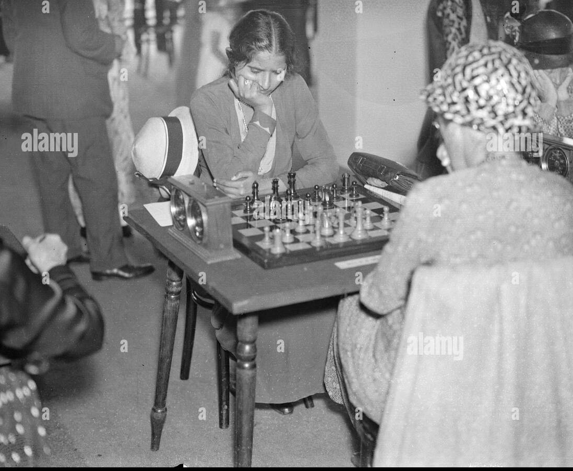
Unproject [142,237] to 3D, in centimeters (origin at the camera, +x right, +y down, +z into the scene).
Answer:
(-106, 2, 536)

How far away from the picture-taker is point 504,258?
196 cm

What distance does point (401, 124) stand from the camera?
589cm

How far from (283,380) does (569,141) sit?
167 centimetres

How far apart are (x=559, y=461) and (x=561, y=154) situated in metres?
1.62

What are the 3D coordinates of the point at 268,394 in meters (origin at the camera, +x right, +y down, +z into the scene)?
(-0.08, 0.70, 3.17)

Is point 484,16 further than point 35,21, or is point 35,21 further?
point 484,16

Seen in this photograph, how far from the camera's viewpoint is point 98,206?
4800 mm

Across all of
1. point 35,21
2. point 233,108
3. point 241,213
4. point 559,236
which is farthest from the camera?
point 35,21

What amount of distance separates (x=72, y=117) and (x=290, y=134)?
5.75 feet

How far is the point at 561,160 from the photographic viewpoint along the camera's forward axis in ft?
10.9

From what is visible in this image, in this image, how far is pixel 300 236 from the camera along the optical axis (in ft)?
8.23

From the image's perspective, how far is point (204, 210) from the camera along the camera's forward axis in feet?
7.80

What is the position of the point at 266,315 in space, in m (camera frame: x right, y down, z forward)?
(-0.08, 0.33, 2.98)

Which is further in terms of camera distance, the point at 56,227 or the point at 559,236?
the point at 56,227

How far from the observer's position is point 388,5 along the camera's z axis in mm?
5544

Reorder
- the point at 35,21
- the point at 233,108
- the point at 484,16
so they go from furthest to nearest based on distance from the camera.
1. the point at 484,16
2. the point at 35,21
3. the point at 233,108

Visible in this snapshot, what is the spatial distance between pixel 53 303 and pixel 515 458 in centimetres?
141

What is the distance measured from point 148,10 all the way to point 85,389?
2.74 metres

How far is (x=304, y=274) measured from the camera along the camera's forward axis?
227 centimetres

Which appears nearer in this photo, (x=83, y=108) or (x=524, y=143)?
(x=524, y=143)

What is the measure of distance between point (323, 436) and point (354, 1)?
350cm

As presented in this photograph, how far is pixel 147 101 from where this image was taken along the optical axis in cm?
517
